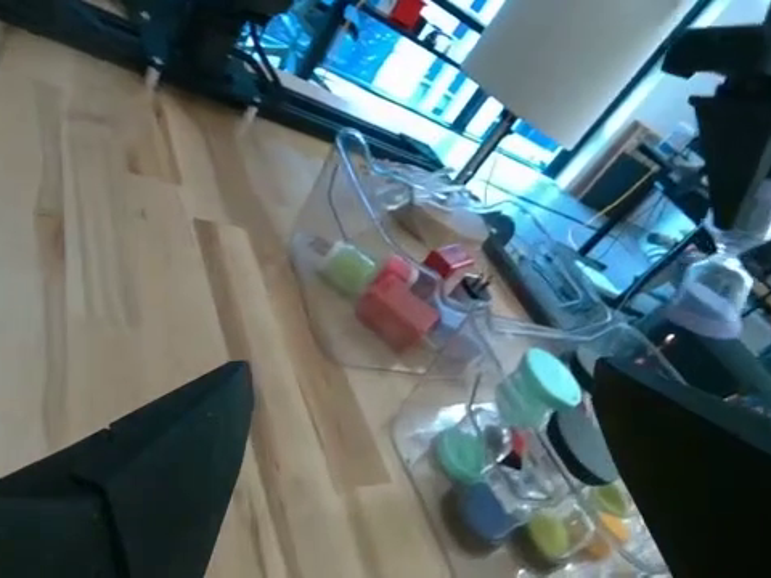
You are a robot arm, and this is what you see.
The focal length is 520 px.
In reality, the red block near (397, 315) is 0.059 meters wide.
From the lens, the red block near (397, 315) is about 0.418 meters away.
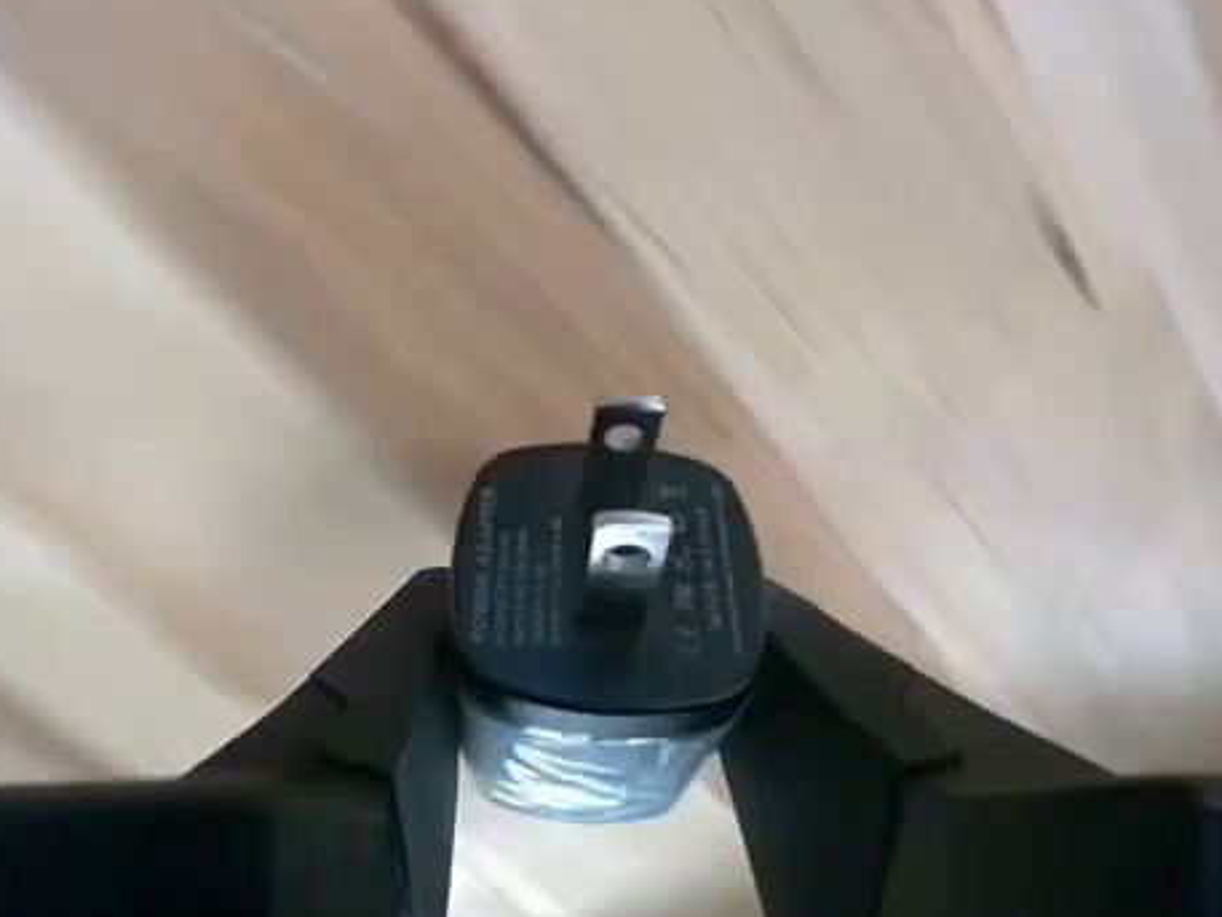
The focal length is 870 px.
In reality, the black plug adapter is 0.029 meters wide.
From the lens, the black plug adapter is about 0.081 meters away.
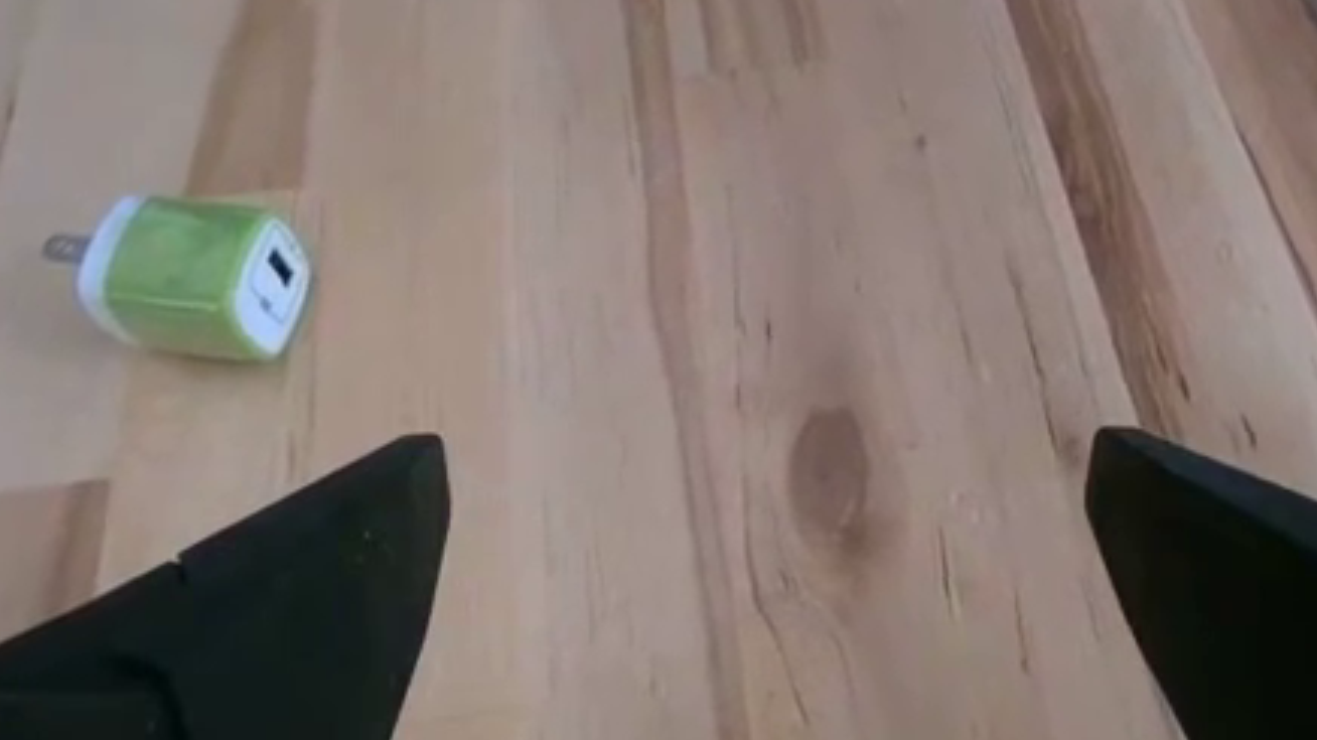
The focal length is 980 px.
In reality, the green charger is 0.032 meters wide.
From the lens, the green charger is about 0.201 meters away.
